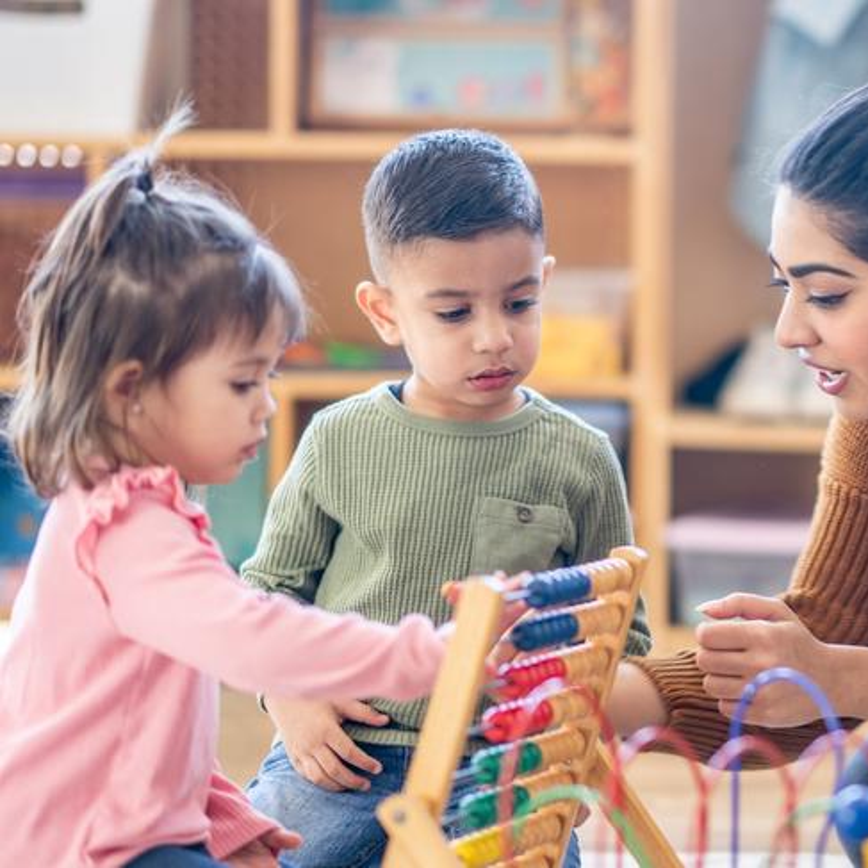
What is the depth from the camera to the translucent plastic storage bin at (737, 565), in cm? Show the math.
Edge pixels: (666, 539), (806, 539)
Physical size across the line of sight ≈ 13.8 cm
Apparent size = 806 − 666 = 140 px
Focal length ≈ 3250 px
Distance = focal length × physical size / apparent size = 3250 × 13.8 / 140 = 320.4 cm
